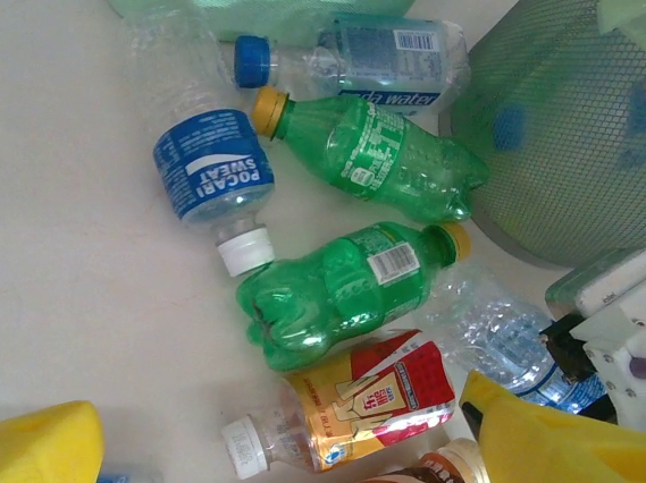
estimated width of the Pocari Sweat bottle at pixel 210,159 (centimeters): 6
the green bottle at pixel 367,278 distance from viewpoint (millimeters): 252
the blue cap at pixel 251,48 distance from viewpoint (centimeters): 28
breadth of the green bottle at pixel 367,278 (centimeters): 6
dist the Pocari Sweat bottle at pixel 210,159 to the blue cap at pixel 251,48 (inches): 3
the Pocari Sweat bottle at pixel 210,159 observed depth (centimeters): 24
